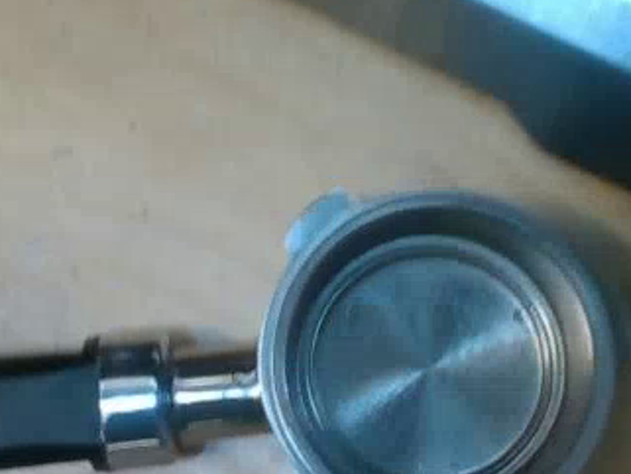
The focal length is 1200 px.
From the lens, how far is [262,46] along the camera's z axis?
0.831 ft

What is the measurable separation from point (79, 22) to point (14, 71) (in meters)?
0.017

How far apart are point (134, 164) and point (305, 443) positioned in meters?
0.080

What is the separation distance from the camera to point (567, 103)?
0.214 m

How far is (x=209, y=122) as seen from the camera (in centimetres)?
25.1

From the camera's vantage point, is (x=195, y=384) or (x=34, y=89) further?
(x=34, y=89)

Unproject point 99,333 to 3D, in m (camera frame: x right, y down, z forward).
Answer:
(-0.043, 0.019, 0.244)

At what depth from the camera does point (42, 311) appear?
246 mm

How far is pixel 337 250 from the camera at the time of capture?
207mm

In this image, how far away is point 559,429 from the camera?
202 millimetres

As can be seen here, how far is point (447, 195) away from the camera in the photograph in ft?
0.690

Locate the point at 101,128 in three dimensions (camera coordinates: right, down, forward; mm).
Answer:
(-43, -22, 252)

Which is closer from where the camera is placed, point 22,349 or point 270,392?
point 270,392

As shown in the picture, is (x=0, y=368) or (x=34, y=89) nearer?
(x=0, y=368)

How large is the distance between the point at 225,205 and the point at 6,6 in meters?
0.061

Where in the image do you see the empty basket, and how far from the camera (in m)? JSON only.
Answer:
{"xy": [435, 364], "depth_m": 0.215}

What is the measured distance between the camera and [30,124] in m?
0.253

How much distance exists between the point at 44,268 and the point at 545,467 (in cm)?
10.9
